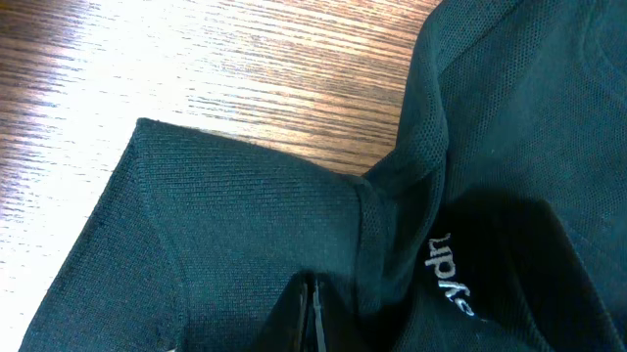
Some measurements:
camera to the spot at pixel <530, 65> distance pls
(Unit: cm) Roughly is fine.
Maybe 10 cm.

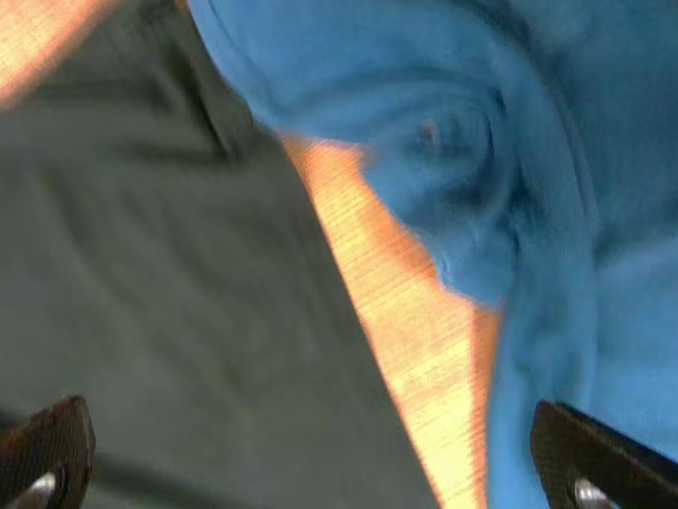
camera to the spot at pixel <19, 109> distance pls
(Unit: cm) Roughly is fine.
Maybe 27 cm.

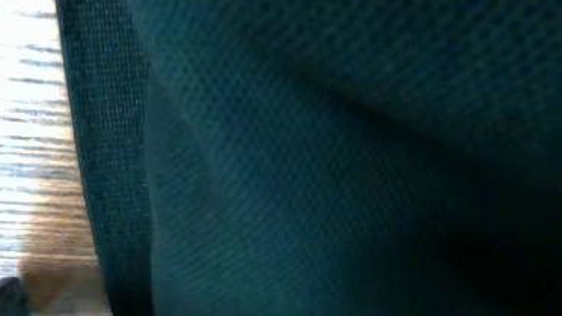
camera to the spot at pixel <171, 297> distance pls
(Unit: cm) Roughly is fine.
Maybe 9 cm.

